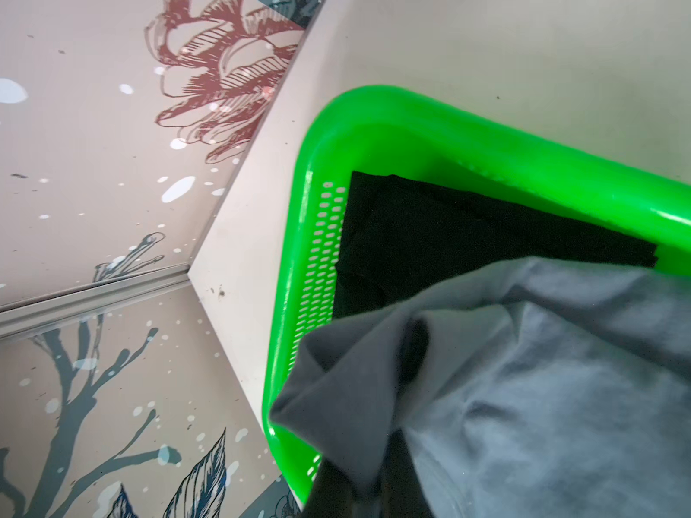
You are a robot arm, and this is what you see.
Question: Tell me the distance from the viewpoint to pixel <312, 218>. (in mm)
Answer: The camera is 211 mm from pixel <312, 218>.

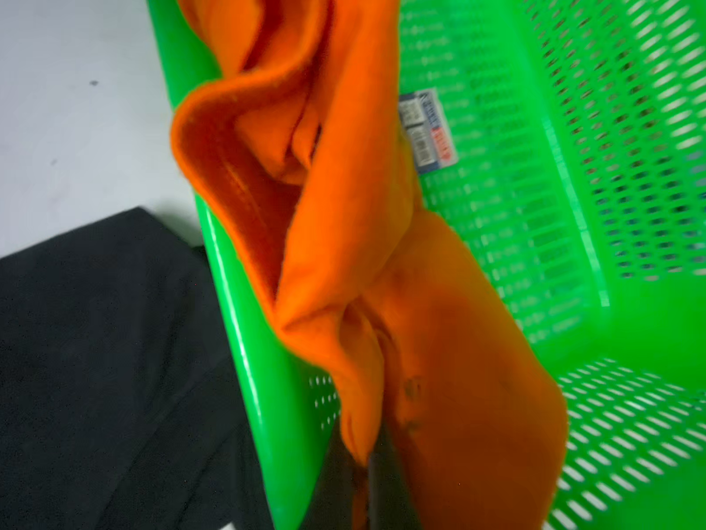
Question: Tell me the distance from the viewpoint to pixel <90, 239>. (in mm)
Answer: The camera is 128 mm from pixel <90, 239>.

